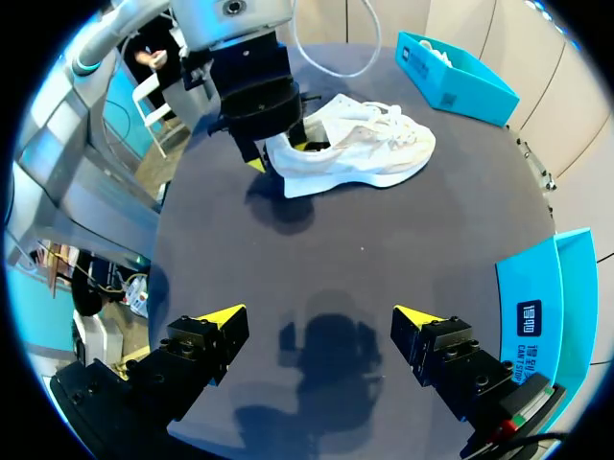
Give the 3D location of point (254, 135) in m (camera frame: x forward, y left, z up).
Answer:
(0.145, 0.054, 0.082)

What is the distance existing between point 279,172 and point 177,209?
0.24m

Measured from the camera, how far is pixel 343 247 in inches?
11.25

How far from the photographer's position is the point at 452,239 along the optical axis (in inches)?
10.93

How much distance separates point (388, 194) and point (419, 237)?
8.6 cm

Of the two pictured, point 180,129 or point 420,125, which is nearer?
point 420,125

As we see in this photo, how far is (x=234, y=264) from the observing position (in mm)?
287

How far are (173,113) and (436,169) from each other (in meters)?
2.92

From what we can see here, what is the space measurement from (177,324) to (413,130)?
1.154 ft

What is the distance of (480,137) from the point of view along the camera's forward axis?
1.173ft

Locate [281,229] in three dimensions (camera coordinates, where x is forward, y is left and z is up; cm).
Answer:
(30.1, 5.9, 1.0)

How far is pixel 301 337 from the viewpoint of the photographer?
24.7 centimetres

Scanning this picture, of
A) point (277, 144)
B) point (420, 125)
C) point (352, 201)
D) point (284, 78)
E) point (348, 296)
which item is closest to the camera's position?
point (284, 78)

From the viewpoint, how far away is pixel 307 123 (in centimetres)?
27.8

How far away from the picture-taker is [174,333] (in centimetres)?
6.4

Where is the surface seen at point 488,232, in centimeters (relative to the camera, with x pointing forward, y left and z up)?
(27.5, -30.8, 0.6)

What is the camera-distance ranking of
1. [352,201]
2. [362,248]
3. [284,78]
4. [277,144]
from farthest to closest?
[352,201] → [362,248] → [277,144] → [284,78]

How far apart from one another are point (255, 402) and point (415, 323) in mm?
280

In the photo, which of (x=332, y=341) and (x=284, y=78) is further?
(x=332, y=341)

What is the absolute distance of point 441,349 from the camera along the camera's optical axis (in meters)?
0.06

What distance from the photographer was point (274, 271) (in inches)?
11.03

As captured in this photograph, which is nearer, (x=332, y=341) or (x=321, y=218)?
(x=332, y=341)

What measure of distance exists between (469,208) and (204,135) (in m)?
0.61
